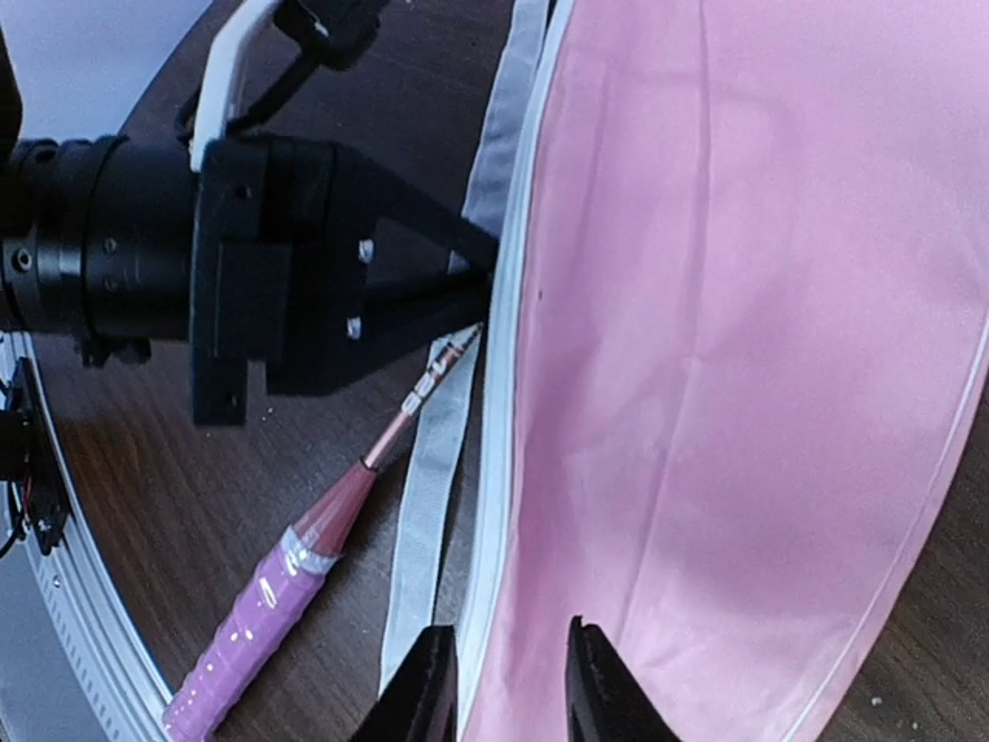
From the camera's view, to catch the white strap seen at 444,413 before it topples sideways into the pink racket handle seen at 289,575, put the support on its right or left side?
Left
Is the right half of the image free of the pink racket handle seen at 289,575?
Yes
